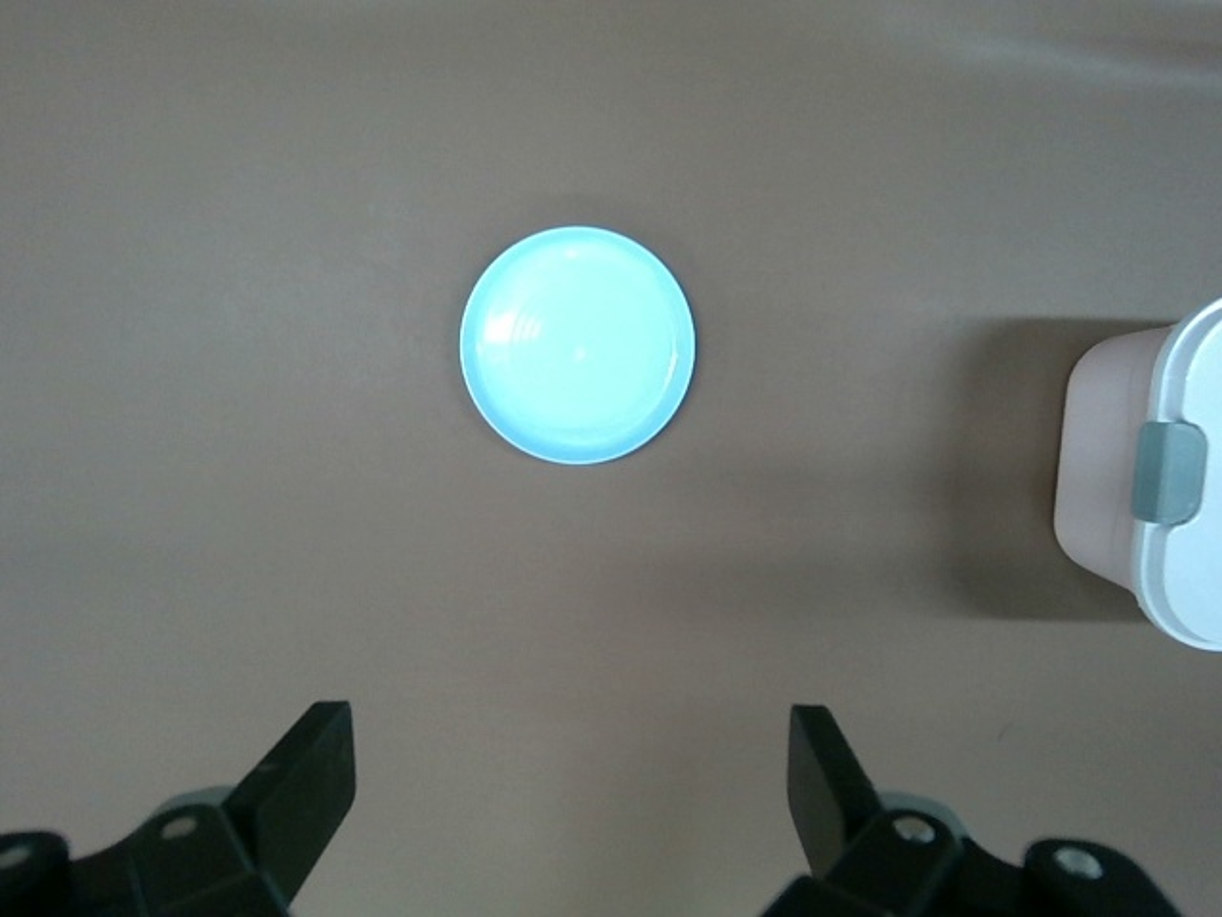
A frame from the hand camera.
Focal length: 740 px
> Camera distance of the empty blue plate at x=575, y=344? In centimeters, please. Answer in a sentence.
The empty blue plate at x=575, y=344 appears at a camera distance of 59.4 cm.
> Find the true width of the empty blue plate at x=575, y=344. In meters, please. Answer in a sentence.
The real width of the empty blue plate at x=575, y=344 is roughly 0.187 m.
